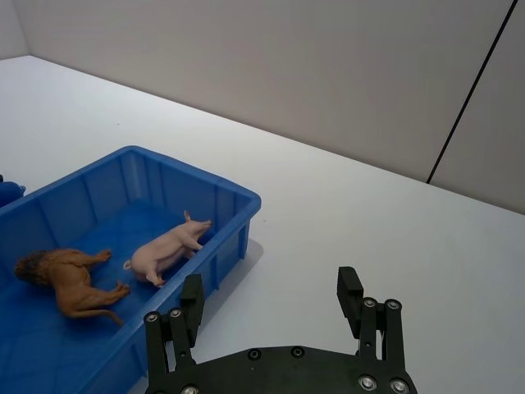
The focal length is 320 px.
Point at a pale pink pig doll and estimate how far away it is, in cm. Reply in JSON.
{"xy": [156, 256], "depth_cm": 29.7}
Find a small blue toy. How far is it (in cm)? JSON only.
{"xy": [13, 192], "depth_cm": 33.9}
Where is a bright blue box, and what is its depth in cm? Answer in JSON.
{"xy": [130, 196], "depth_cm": 38.7}
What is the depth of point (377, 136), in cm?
50.7
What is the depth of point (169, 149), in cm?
50.8
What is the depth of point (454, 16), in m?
0.386
